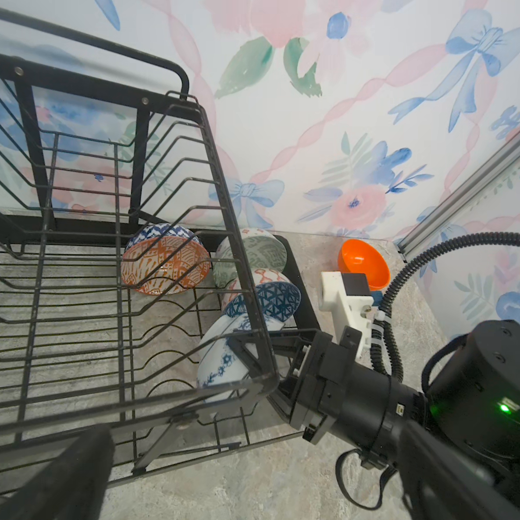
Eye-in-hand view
The side offset from the fingertips to the geometric bowl near <270, 300> works out to 2.4 centimeters to the right.
The along-axis distance from the fingertips to the geometric bowl near <270, 300> works out to 27.1 centimeters.
From the fingertips, the distance to the floral bowl near <221, 369> comes to 17.5 centimeters.
